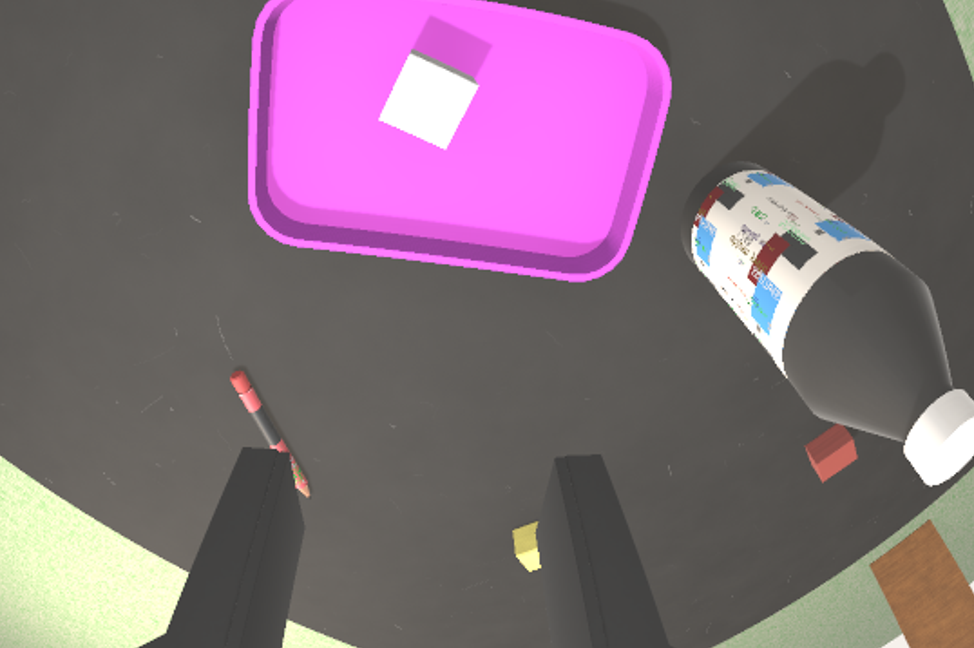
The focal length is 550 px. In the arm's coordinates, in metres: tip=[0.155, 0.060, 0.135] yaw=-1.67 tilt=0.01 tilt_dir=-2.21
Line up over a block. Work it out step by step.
Block: at (429, 98)
Spot straight below the gripper: (425, 160)
Error right in the picture ≈ 0.002 m
Error up in the picture ≈ 0.035 m
Picture right, in the arm's axes = (cos(yaw), sin(yaw)) = (cos(-1.67), sin(-1.67)) = (-0.099, -0.995)
Picture up, in the arm's axes = (-sin(yaw), cos(yaw)) = (0.995, -0.099)
Move = error right * picture right + error up * picture up = 0.002 * (-0.099, -0.995) + 0.035 * (0.995, -0.099) = (0.035, -0.005) m
New position = tip + move = (0.155, 0.060) + (0.035, -0.005) = (0.190, 0.055) m
Distance to move = sqrt(0.035^2 + (-0.005)^2) = 0.035 m
Lined up before the move (within 0.02 m)? 0.035 >= 0.02, so no
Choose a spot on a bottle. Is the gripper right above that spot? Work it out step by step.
Bottle: at (833, 314)
Spot straight below the gripper: (425, 160)
Error right in the picture ≈ 0.139 m
Error up in the picture ≈ -0.006 m
Picture right, in the arm's axes = (cos(yaw), sin(yaw)) = (cos(-1.67), sin(-1.67)) = (-0.099, -0.995)
Picture up, in the arm's axes = (-sin(yaw), cos(yaw)) = (0.995, -0.099)
Move = error right * picture right + error up * picture up = 0.139 * (-0.099, -0.995) + (-0.006) * (0.995, -0.099) = (-0.020, -0.138) m
New position = tip + move = (0.155, 0.060) + (-0.020, -0.138) = (0.135, -0.078) m
Distance to move = sqrt((-0.020)^2 + (-0.138)^2) = 0.139 m
Lined up (within 0.02 m)? 0.139 >= 0.02, so no
